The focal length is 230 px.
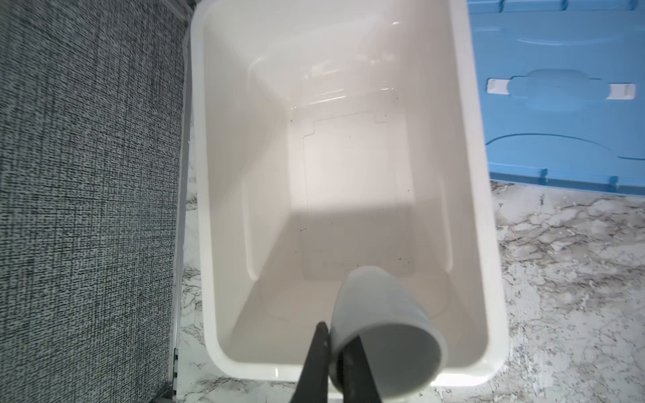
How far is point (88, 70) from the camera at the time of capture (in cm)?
33.0

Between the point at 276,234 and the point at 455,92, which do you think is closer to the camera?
the point at 455,92

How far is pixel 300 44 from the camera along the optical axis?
0.263 m

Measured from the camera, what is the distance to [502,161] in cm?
30.8

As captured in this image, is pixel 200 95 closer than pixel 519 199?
Yes

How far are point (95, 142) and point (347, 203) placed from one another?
392mm

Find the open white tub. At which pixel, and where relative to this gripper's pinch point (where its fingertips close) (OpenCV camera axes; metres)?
(223, 195), offset (-0.106, -0.061, 0.129)

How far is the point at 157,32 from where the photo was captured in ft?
1.400

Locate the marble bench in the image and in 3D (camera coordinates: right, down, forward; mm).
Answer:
[565,265], at (304, 71, 292)

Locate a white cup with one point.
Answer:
[380, 314]

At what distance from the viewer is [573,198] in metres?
0.293

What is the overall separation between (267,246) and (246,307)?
0.076 meters

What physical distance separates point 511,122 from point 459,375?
308 millimetres

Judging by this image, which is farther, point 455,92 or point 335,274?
point 335,274

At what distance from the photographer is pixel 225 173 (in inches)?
9.00

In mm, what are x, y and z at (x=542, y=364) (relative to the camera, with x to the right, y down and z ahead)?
(274, 191, 291)

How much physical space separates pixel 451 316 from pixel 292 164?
0.944 ft

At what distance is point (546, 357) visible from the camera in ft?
0.954

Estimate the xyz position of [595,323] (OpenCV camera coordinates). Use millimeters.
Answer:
(332, 137, 282)

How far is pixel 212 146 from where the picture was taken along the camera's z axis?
214mm
